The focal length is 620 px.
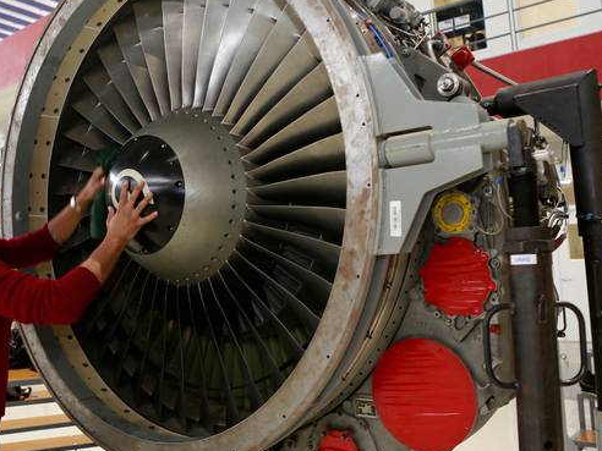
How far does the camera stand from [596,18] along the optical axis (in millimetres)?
10040

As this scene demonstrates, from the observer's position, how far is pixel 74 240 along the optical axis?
243cm

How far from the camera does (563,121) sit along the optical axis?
5.70 ft

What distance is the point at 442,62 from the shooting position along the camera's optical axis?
2.36 meters

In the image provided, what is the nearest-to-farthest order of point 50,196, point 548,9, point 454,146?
point 454,146 → point 50,196 → point 548,9

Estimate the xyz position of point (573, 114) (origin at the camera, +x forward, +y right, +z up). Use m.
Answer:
(1.72, 0.72, 0.30)

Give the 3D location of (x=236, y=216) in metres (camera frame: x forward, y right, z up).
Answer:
(2.06, -0.21, 0.03)

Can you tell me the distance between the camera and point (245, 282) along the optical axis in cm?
213

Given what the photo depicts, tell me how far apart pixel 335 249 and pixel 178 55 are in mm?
996

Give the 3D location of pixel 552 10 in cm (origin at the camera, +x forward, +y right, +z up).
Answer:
(1146, 448, 386)

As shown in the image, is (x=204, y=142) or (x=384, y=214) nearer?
(x=384, y=214)

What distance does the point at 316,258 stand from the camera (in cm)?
207

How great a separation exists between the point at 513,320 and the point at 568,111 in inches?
22.7

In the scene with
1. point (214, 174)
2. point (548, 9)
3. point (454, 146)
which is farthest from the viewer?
point (548, 9)

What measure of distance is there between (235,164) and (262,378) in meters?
0.73

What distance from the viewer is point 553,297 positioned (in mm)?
1698

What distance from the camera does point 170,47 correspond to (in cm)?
230

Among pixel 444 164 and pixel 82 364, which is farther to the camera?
pixel 82 364

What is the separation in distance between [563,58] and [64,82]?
707cm

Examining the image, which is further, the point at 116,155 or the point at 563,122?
the point at 116,155

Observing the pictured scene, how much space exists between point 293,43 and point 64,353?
139 centimetres

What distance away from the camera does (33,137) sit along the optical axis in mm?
2369

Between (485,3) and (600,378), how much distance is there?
412 inches
